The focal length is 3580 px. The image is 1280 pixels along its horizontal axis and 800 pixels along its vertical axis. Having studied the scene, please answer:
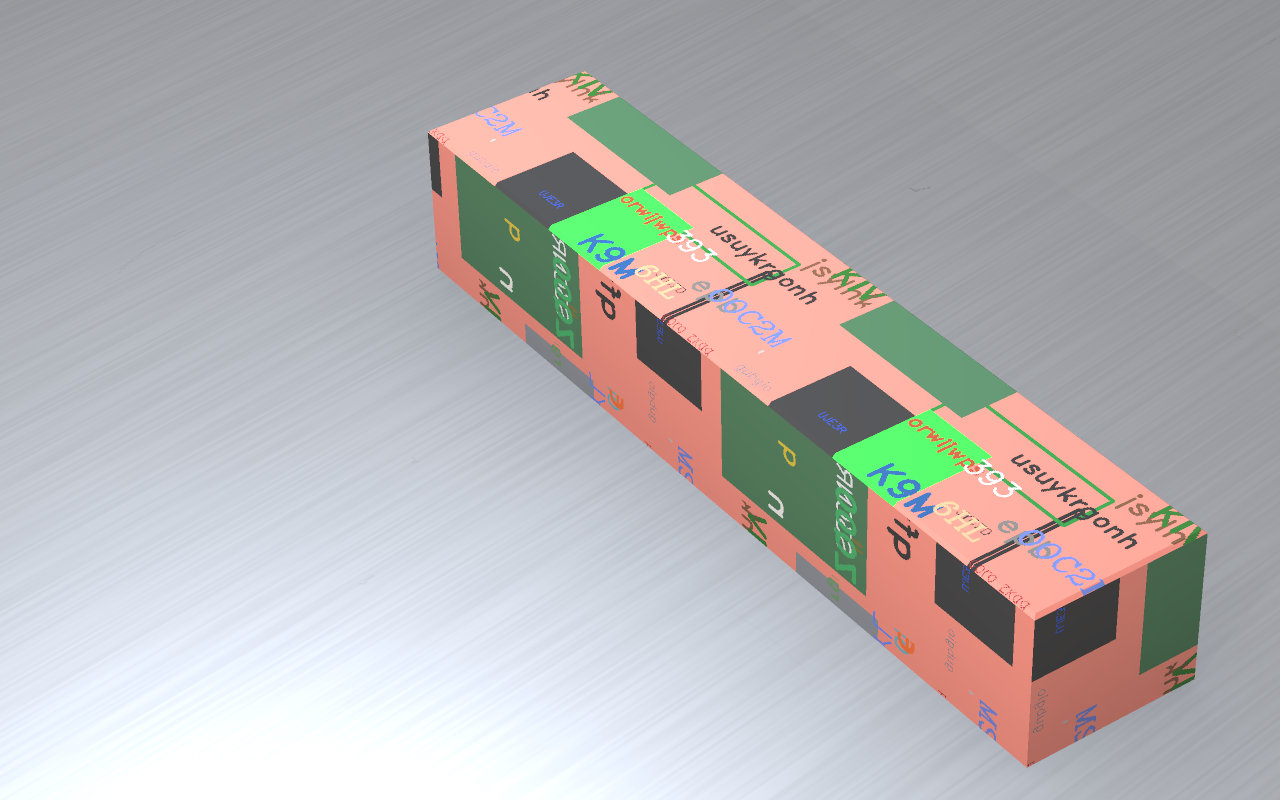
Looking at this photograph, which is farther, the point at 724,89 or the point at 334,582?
the point at 724,89

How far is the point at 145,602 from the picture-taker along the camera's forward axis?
723 millimetres

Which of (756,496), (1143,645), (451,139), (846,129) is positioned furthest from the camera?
(846,129)

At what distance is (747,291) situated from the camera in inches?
29.07

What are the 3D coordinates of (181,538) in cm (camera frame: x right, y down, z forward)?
(-9.5, 2.9, 73.9)

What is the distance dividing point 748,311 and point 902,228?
3.96 inches

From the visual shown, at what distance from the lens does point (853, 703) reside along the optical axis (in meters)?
0.693

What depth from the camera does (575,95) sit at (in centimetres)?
80.1

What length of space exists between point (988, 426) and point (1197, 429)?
78 millimetres

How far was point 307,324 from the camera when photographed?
0.799 meters

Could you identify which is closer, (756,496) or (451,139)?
(756,496)

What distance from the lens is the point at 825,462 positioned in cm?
69.7

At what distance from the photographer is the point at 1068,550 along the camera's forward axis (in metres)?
0.669

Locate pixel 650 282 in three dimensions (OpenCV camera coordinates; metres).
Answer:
(0.002, -0.024, 0.742)

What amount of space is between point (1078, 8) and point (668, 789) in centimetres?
30.2

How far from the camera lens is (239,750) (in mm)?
687

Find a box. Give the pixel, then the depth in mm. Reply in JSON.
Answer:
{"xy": [823, 417], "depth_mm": 703}

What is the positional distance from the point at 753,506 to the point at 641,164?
0.298 ft
